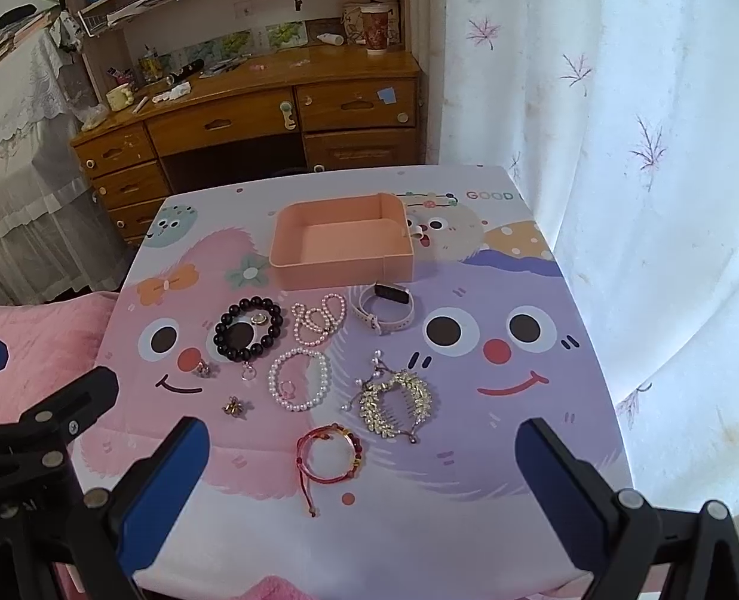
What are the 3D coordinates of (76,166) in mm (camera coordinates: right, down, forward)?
(-1111, -524, 991)

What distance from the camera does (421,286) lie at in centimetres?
45.7

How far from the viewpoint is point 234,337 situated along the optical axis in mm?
424

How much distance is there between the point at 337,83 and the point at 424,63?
0.799ft

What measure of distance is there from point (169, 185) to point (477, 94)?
1015 millimetres

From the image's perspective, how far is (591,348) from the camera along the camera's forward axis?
1.268 feet

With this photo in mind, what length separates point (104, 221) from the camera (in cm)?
118.5

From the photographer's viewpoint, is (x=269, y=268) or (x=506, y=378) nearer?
(x=506, y=378)

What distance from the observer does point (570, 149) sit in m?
0.42

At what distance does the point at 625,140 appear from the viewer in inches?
10.23

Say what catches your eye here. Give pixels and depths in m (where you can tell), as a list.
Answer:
- white watch (385, 306): 0.441 m
- gold leaf hair comb (397, 402): 0.364 m
- white curtain (690, 142)
- cartoon-printed table (481, 530): 0.277 m
- red cord bracelet (331, 452)
- pearl strand (319, 318)

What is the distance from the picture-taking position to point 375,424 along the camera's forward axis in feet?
1.15

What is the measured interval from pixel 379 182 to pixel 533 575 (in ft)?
1.96

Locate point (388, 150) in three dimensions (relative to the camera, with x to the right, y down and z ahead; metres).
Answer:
(0.057, -0.452, 1.037)

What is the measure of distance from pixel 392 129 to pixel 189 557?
107.0 cm

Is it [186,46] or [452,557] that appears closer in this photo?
[452,557]

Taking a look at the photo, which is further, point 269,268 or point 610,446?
point 269,268

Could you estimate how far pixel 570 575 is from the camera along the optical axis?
23.5 centimetres
